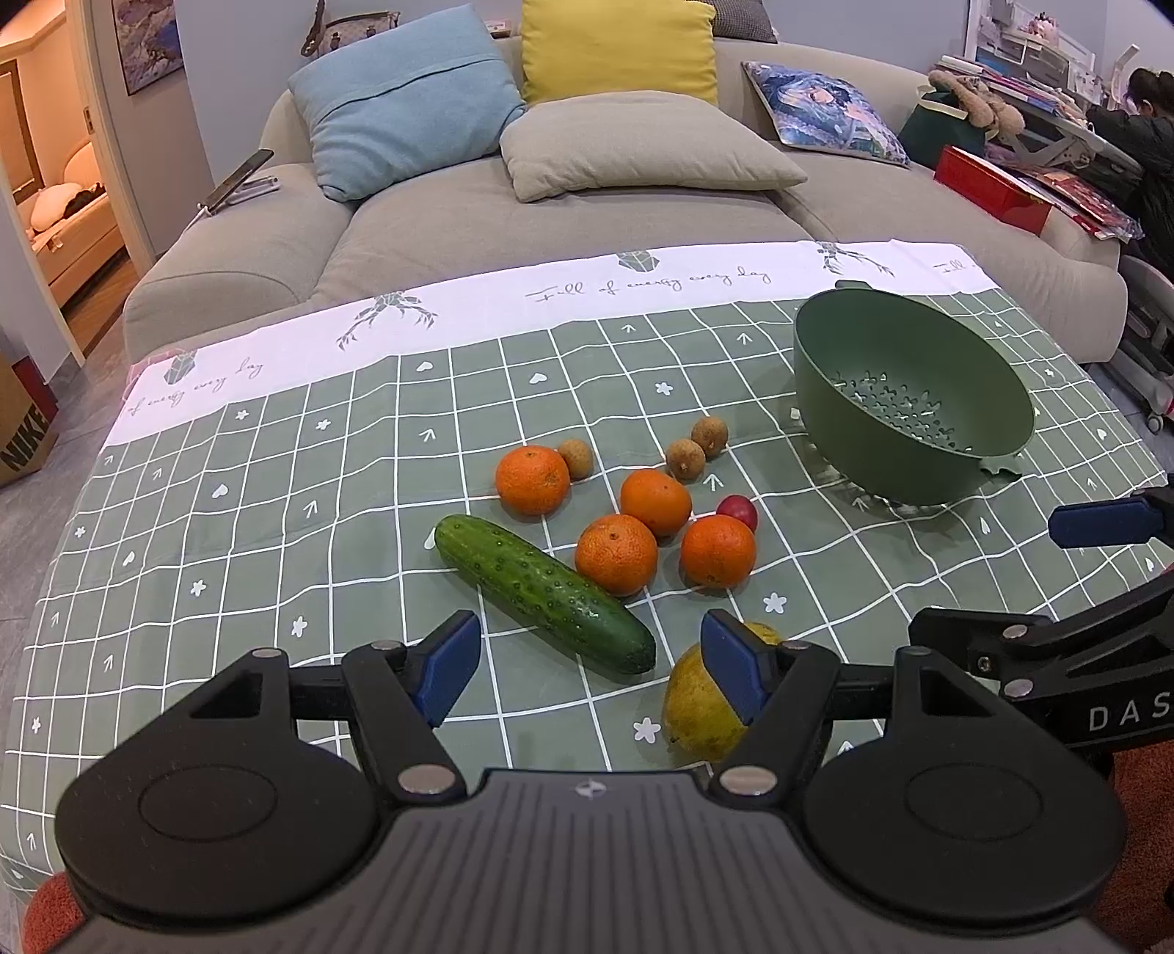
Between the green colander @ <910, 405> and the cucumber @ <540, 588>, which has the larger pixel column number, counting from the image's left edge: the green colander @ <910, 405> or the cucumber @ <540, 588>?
the green colander
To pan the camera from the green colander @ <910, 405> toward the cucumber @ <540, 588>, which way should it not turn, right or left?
right
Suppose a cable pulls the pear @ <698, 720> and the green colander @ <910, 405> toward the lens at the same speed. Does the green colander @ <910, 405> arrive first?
no
